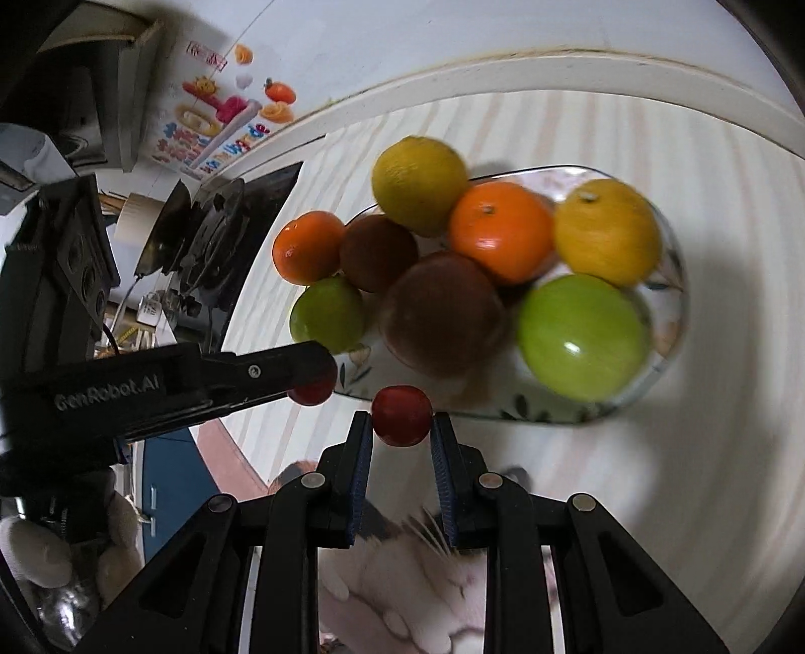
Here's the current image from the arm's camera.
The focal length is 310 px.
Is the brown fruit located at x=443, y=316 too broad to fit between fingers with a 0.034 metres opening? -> Yes
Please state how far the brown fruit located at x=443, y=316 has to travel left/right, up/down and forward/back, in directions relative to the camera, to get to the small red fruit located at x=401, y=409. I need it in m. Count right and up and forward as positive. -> [-0.02, -0.04, -0.03]
